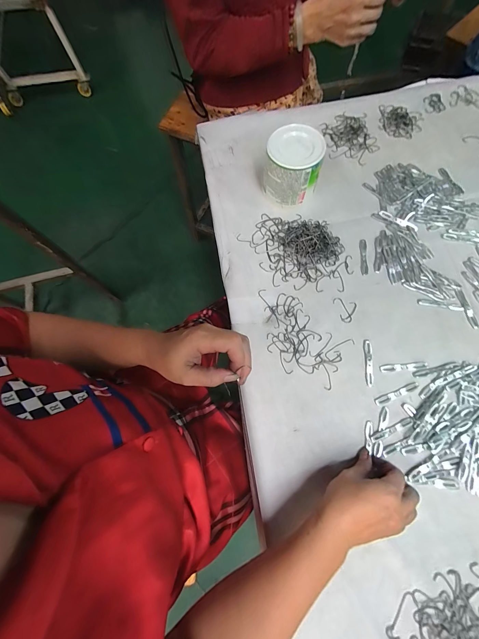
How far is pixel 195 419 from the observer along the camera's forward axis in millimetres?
441

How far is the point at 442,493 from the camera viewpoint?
0.339 meters

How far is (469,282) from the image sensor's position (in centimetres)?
42.6

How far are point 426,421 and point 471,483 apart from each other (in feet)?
0.287

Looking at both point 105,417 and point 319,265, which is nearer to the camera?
point 105,417

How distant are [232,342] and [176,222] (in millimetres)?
1349

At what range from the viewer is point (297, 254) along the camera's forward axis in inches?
17.45

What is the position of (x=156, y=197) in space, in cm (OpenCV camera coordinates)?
(-44.7, -65.9, 138.6)

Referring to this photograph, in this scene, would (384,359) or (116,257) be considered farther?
(116,257)

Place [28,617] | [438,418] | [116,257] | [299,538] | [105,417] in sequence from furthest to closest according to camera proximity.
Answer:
[116,257] > [438,418] > [299,538] > [105,417] > [28,617]

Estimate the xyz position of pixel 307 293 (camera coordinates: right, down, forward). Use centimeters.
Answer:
(11.3, -4.4, 42.9)

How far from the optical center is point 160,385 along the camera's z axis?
1.522 feet

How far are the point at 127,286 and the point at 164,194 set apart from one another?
541 mm

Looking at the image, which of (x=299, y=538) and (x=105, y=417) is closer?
(x=105, y=417)

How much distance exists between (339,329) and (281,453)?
20.4 centimetres

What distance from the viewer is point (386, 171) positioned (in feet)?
1.627

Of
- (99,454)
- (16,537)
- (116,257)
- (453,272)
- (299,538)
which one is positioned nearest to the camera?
(16,537)

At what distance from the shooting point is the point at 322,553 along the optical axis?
0.875 feet

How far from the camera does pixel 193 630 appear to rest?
0.256 m

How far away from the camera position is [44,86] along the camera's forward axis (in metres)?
1.654

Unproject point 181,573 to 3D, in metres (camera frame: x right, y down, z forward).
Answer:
(-0.071, 0.315, 0.319)

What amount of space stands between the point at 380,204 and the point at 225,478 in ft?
1.801

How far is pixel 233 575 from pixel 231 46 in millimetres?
838
